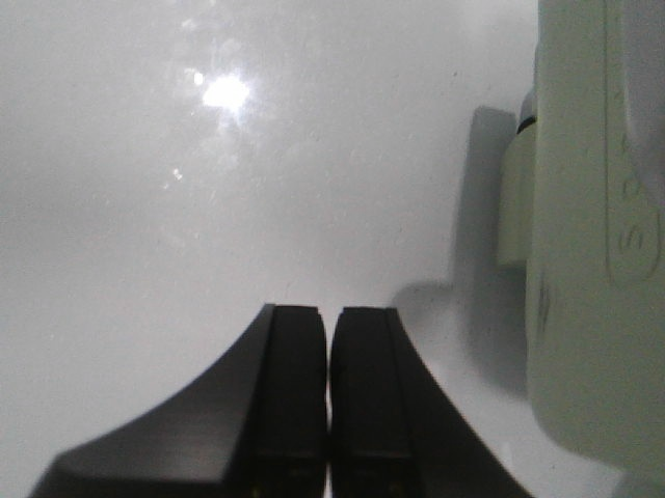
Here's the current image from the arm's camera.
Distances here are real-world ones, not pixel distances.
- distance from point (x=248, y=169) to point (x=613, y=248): 20.6 centimeters
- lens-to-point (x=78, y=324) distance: 27.2 centimeters
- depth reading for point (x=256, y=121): 32.6 centimeters
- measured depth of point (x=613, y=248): 18.8 centimeters
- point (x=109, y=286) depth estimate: 28.0 centimeters
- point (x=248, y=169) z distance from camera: 31.7 centimeters
